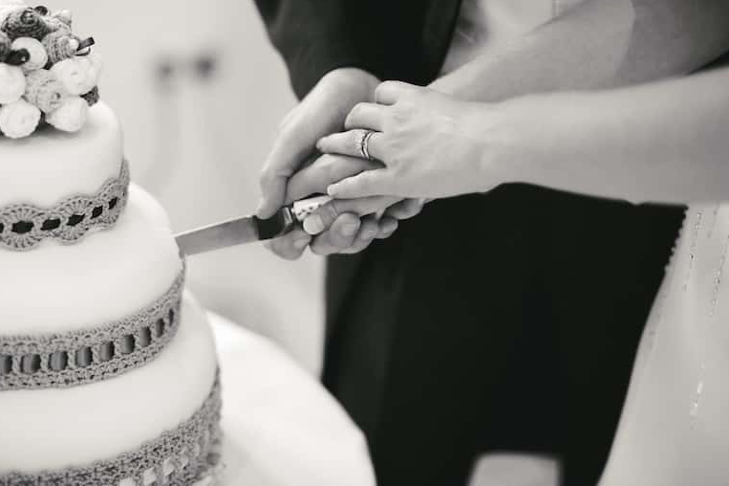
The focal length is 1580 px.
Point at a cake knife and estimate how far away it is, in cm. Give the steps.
Position in the image: (248, 227)
Opposite edges: (180, 246), (331, 198)
Size in the image = sqrt((331 - 180)^2 + (246 - 198)^2) = 158 px
True size: about 11.1 cm
Depth = focal length * true size / size in the image = 1580 * 11.1 / 158 = 111.0 cm
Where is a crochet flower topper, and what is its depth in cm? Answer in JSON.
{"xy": [3, 69], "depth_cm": 95.5}
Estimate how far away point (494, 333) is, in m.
1.273
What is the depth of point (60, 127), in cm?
98.2
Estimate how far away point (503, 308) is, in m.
1.264
